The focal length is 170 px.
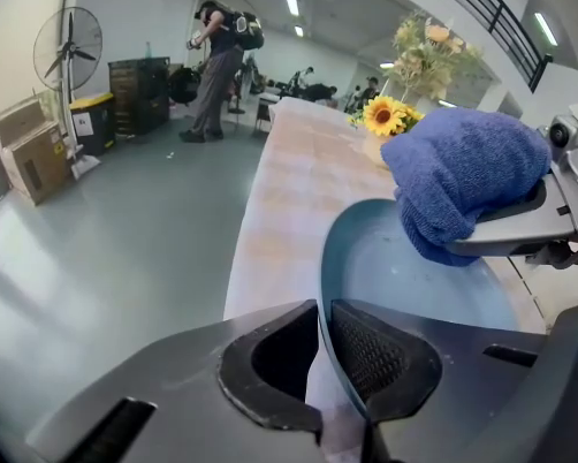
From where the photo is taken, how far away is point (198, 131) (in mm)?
1706

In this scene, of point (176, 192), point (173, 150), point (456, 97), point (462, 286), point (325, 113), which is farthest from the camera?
point (456, 97)

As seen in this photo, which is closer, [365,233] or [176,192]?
[365,233]

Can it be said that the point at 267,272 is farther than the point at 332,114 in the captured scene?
No

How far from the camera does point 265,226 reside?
17.3 centimetres

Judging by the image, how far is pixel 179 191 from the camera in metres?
1.223

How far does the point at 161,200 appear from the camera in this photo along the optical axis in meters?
1.127

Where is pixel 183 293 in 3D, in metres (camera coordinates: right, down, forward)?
(-0.525, 0.307, 0.813)

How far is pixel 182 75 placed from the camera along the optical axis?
1.586 metres

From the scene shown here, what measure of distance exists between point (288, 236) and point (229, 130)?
2560mm

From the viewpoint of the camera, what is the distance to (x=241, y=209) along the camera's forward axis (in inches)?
49.92

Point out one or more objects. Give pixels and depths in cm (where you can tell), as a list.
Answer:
- plate (408, 267): 14.5 cm
- person (218, 66)

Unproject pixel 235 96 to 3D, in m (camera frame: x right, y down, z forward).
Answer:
(-1.397, -3.143, 3.451)

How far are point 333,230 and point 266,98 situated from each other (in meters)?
2.567

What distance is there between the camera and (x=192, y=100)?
6.099 ft

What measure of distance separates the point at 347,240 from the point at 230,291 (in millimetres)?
103

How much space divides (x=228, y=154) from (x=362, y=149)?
1665 millimetres

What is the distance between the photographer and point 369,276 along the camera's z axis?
14.0 cm
